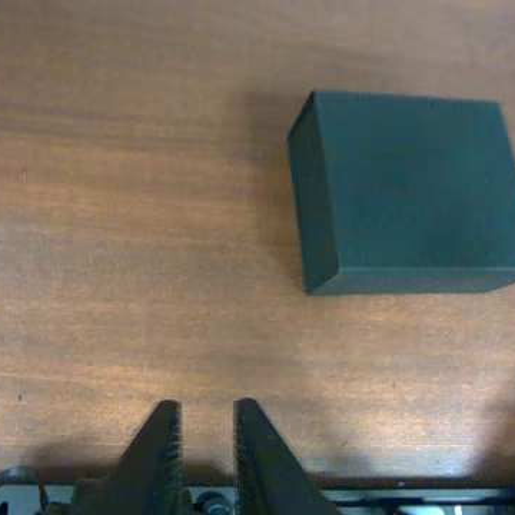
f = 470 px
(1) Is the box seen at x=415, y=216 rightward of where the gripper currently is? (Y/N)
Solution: Y
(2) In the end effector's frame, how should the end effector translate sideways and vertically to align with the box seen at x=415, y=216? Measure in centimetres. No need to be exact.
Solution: 18 right / 8 down
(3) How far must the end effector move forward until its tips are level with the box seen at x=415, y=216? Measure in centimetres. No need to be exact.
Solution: 32
